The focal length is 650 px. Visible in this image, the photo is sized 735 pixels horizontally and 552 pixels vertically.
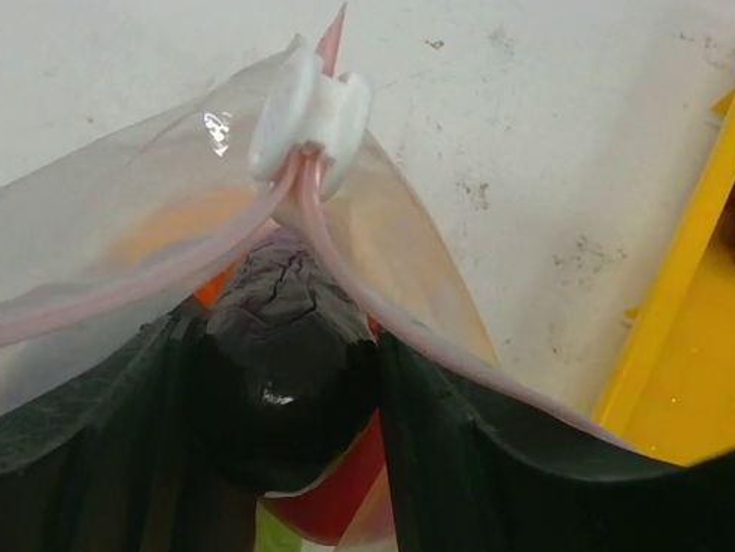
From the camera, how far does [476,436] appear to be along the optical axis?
0.267 feet

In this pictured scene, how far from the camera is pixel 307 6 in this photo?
39.3cm

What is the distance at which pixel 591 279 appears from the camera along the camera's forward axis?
1.169ft

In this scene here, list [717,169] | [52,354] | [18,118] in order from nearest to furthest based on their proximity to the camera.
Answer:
[717,169] → [52,354] → [18,118]

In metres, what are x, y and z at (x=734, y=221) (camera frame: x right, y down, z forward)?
(0.172, -0.026, 0.324)

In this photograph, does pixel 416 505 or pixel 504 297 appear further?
pixel 504 297

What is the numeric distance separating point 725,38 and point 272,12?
10.39 inches

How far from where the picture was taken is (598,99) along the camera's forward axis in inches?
14.86

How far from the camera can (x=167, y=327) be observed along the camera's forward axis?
130 mm

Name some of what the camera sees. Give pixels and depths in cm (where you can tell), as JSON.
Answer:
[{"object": "white slider", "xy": [312, 121]}, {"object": "dark eggplant", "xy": [288, 393], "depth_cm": 12.0}]

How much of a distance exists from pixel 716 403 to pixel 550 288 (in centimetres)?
9.5

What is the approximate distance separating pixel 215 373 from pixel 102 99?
12.58 inches

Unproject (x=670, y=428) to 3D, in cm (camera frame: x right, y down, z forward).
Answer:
(14.8, 7.5, 33.9)

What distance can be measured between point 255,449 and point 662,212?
0.309 metres

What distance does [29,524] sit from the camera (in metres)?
0.060

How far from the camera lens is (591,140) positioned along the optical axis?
14.66 inches

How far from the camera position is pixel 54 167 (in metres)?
0.365

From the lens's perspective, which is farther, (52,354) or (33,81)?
(33,81)
